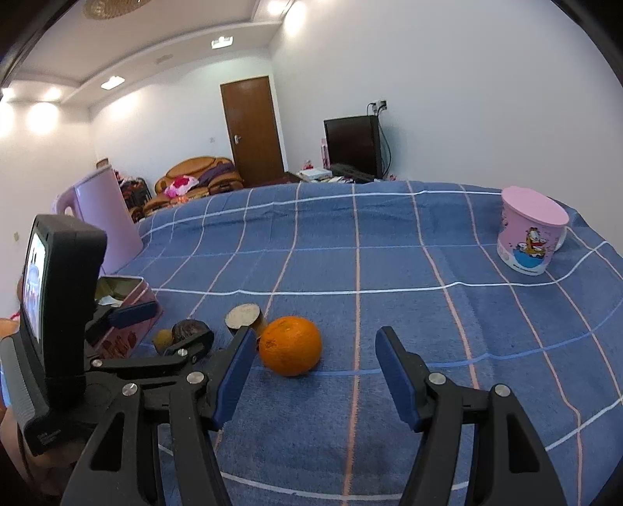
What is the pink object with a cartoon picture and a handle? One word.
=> Mug
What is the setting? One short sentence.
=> It is an indoor room with white walls and a brown door.
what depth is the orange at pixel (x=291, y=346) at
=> I'd say 153 mm.
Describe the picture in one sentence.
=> A black two-fingered gripper reaches toward an orange on a blue cloth with white and orange lines, with a pink lidded mug, a lilac jug and a pink basket nearby, and a sofa, a wooden door and a dark screen in the background.
